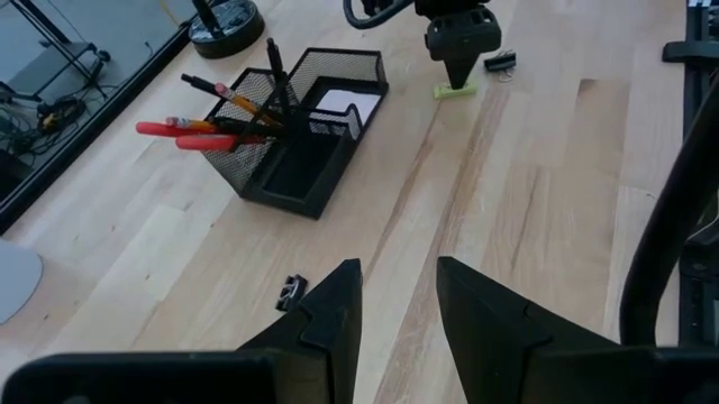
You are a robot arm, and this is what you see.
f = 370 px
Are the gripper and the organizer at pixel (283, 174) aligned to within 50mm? no
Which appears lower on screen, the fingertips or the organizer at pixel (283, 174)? the fingertips
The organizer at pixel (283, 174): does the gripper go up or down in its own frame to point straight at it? down
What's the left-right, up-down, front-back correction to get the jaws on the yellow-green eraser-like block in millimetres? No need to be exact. 88mm right, 34mm up, 358mm forward
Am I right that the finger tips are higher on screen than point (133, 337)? yes
